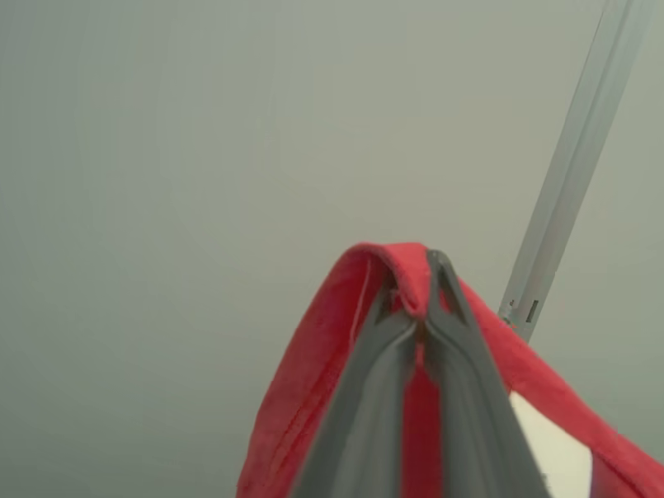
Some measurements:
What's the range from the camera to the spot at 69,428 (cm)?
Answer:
Close to 45.2 centimeters.
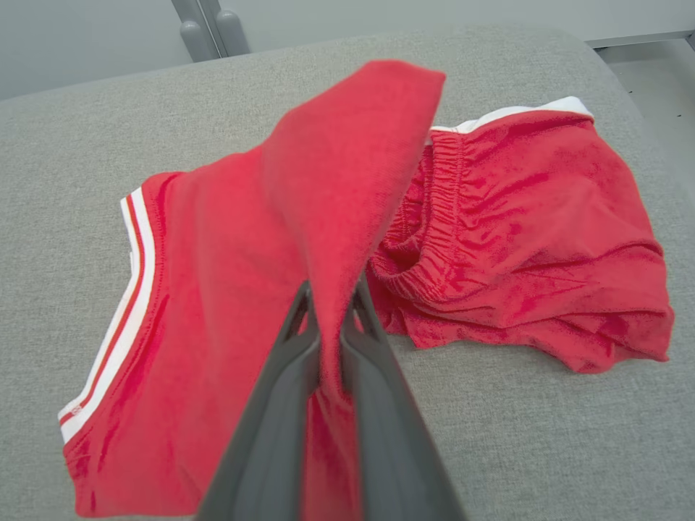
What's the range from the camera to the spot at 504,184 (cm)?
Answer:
Close to 22.4 centimeters.
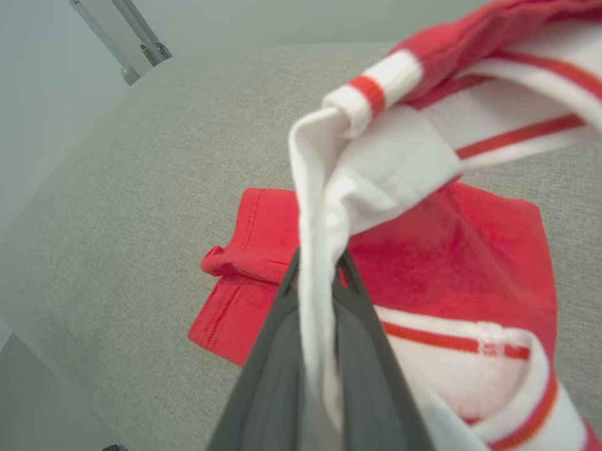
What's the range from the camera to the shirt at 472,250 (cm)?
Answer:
Close to 19.1 centimeters.
